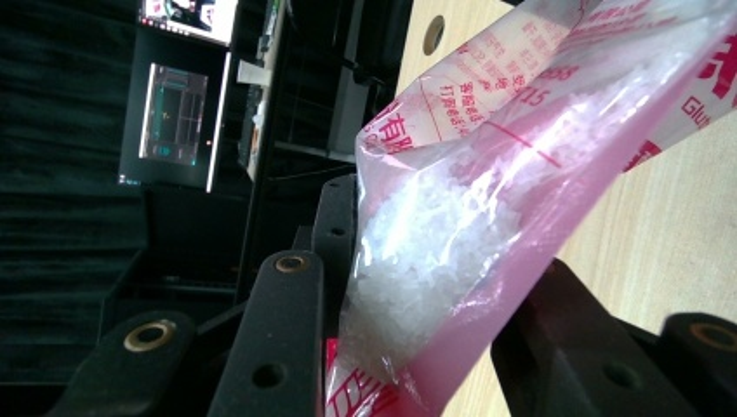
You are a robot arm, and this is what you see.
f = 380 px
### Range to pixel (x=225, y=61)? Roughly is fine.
5 feet

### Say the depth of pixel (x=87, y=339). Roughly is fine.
7 feet

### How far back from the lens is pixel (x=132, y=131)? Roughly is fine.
5 feet

